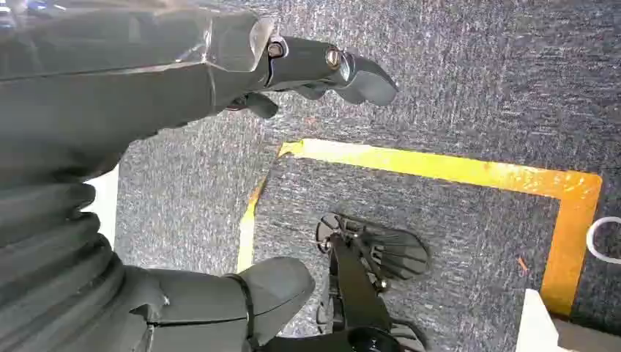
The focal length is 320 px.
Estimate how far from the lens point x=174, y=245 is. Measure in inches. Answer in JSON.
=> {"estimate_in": 34.3}
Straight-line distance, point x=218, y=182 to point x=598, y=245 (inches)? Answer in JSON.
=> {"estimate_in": 29.0}
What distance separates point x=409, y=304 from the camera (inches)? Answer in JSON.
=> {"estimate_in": 22.9}
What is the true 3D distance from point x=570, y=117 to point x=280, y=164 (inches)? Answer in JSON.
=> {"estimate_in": 20.2}
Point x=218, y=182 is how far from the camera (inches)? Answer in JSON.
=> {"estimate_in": 30.8}
